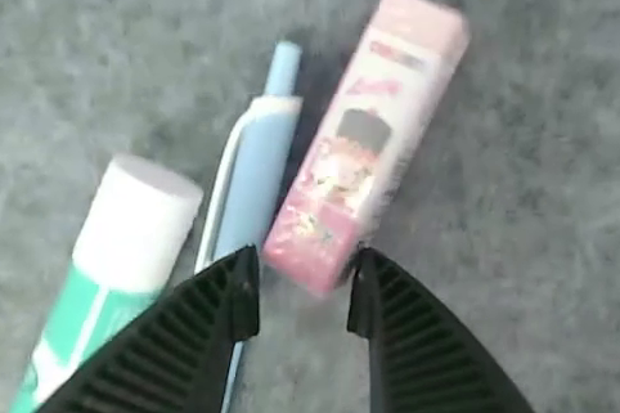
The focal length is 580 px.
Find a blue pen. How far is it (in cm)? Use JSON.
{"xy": [251, 165], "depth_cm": 13.0}
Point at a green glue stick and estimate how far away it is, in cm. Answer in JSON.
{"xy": [97, 279], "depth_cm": 12.3}
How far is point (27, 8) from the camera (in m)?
0.13
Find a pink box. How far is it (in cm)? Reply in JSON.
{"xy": [369, 157], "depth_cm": 12.0}
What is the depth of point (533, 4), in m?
0.13
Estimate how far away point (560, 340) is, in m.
0.14
